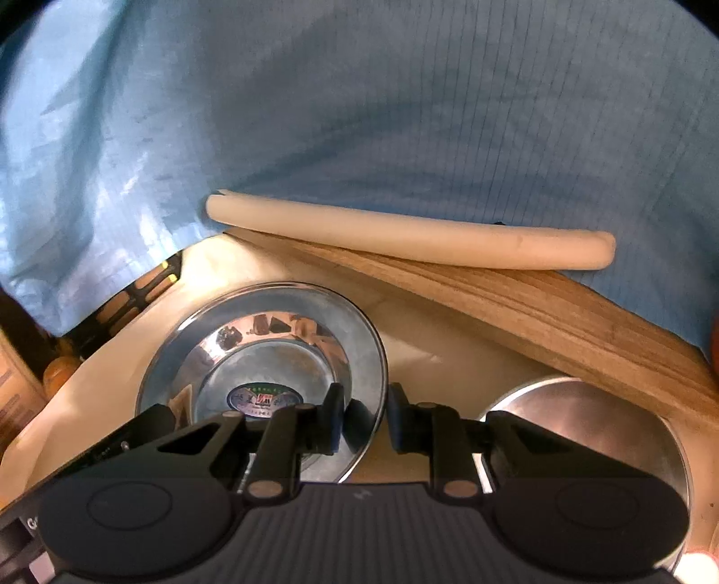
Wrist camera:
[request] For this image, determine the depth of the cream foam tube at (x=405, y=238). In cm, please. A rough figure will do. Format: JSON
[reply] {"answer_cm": 15}
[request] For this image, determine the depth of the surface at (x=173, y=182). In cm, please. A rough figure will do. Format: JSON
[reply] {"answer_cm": 18}
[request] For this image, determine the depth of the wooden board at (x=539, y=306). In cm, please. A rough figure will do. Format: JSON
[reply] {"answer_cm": 13}
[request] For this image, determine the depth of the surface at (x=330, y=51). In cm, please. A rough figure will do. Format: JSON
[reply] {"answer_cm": 12}
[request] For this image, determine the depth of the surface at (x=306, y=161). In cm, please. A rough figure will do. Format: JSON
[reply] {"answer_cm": 18}
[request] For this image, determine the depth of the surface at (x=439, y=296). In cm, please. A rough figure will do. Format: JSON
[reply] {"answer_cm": 14}
